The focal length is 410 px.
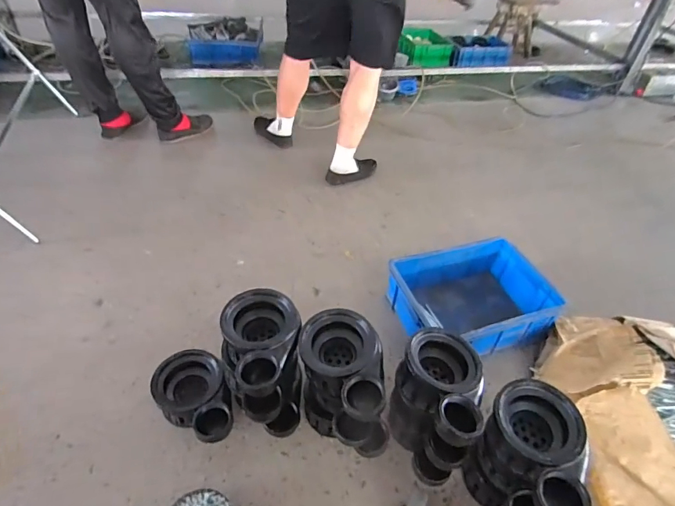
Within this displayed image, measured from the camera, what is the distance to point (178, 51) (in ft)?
8.08

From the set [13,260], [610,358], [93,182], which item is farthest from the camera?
[93,182]

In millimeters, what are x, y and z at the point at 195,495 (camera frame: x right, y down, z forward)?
(-263, 453, 770)

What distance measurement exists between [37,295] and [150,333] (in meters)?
0.34

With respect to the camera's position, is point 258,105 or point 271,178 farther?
point 258,105

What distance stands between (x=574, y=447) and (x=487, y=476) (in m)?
0.18

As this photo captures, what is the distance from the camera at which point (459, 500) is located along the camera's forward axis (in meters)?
0.81

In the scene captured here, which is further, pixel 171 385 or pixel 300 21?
pixel 300 21

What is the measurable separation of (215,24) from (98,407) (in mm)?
2063

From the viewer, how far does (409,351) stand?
0.74 metres

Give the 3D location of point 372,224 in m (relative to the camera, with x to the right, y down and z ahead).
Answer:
(0.126, -0.101, 1.427)

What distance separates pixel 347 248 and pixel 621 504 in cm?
92.4

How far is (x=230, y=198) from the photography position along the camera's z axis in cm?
144.5

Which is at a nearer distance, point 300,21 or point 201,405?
point 201,405

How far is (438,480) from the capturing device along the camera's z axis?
2.506 ft

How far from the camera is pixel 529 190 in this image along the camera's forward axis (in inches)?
54.74

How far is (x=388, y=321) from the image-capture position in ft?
3.72

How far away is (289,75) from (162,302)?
36.07 inches

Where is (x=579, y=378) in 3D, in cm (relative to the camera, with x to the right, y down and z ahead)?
(55.9, 28.8, 91.9)

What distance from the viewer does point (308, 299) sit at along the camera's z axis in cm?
117.5

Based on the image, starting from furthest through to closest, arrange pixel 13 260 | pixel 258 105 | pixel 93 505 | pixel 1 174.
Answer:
pixel 258 105, pixel 1 174, pixel 13 260, pixel 93 505

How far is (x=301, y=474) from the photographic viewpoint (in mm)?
828

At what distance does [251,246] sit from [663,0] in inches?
98.33
